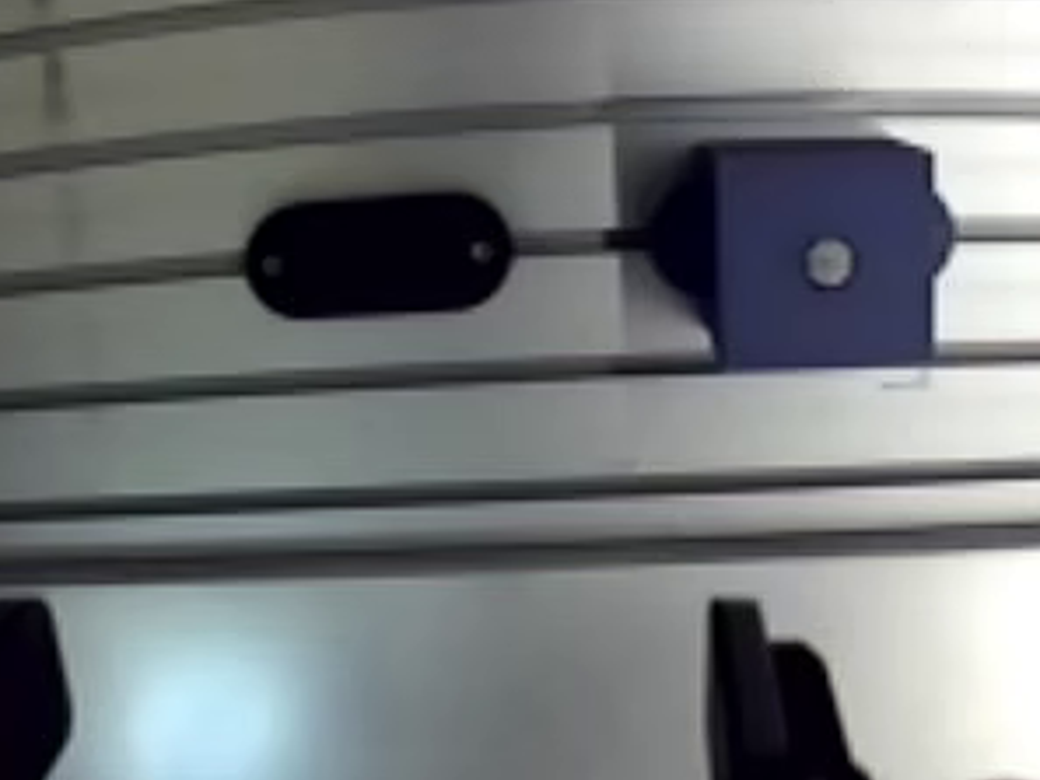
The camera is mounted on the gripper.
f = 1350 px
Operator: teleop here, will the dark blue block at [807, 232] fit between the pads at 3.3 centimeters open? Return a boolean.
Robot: false
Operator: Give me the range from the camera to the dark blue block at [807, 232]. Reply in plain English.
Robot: The dark blue block at [807, 232] appears at a camera distance of 443 millimeters.
